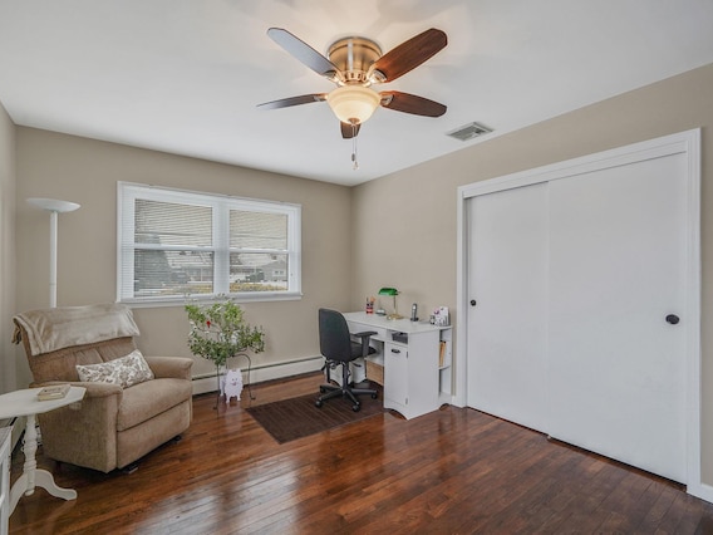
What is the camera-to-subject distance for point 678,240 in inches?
87.3

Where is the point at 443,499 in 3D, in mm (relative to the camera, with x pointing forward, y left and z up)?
(2051, -512, -1363)

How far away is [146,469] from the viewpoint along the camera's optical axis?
7.57ft

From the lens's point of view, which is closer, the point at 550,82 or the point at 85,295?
the point at 550,82

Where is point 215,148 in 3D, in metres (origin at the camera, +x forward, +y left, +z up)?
(3.42, 1.41, 1.18)

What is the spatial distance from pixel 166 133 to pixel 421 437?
3388 mm

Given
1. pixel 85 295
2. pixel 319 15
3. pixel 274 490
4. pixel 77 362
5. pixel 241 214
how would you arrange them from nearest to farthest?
pixel 319 15 < pixel 274 490 < pixel 77 362 < pixel 85 295 < pixel 241 214

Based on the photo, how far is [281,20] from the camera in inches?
66.2

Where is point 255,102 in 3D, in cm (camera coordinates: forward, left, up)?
(249, 73, 119)

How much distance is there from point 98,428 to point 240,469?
0.92 m

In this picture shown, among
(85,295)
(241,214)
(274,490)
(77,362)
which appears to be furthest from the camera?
(241,214)

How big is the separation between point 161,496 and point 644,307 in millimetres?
3288

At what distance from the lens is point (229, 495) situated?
205 centimetres

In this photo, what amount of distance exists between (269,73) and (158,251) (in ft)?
7.48

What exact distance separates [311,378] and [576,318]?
2914mm

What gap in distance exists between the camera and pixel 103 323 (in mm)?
2765

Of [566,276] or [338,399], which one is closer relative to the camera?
[566,276]

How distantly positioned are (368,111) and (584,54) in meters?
1.29

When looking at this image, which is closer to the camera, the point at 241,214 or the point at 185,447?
the point at 185,447

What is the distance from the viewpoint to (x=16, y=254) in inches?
112

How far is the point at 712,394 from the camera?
6.77 ft

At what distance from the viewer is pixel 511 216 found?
10.3 feet

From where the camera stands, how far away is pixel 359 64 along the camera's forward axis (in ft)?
5.99
